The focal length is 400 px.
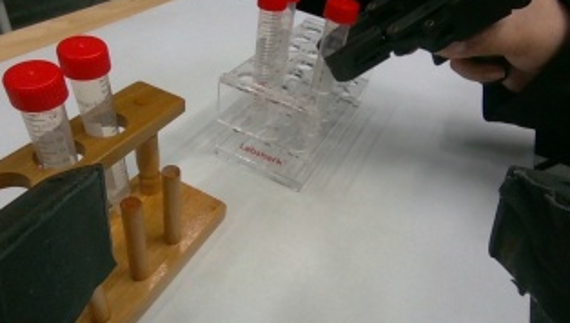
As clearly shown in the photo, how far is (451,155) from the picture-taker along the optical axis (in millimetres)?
376

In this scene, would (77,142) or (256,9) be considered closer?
(77,142)

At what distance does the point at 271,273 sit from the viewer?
249 mm

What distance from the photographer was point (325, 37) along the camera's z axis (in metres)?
0.264

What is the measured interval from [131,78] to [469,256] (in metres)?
0.343

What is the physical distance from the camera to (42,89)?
0.141m

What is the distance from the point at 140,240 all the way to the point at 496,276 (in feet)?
0.766

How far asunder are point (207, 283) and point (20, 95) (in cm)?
14.7

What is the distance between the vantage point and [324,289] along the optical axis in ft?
0.805

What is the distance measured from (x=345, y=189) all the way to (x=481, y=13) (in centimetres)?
15.2

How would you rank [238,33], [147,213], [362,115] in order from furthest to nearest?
1. [238,33]
2. [362,115]
3. [147,213]

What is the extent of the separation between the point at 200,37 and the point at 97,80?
344 millimetres

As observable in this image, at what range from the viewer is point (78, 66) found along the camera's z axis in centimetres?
16.0

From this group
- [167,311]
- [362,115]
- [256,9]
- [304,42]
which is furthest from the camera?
[256,9]

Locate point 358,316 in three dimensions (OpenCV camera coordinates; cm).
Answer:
(4.3, 9.2, 23.5)

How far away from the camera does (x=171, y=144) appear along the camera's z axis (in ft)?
1.077

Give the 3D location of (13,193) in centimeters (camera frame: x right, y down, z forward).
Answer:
(-18.9, 2.2, 26.2)

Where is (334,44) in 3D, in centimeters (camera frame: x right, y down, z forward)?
(3.3, -7.8, 26.5)

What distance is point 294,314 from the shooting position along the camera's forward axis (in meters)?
0.229

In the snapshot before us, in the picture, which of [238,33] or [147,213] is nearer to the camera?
[147,213]

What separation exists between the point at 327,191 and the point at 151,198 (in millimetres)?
135

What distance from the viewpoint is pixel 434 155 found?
1.223 ft

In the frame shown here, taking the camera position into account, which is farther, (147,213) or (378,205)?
(378,205)
